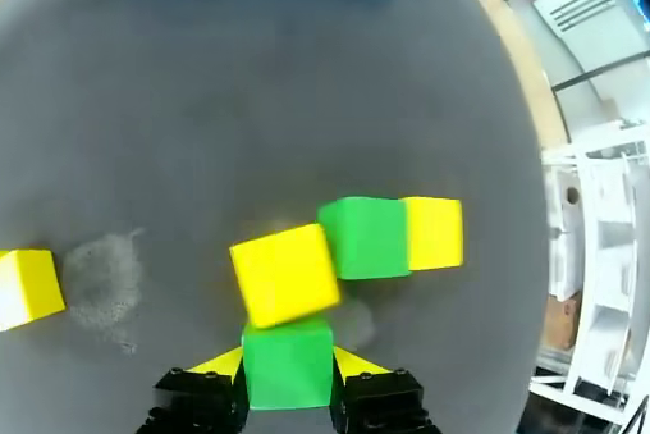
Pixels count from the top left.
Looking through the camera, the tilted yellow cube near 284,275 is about 8.8 centimetres away.
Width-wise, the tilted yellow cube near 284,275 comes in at 3.2 centimetres.
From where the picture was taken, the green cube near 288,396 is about 8.6 centimetres away.
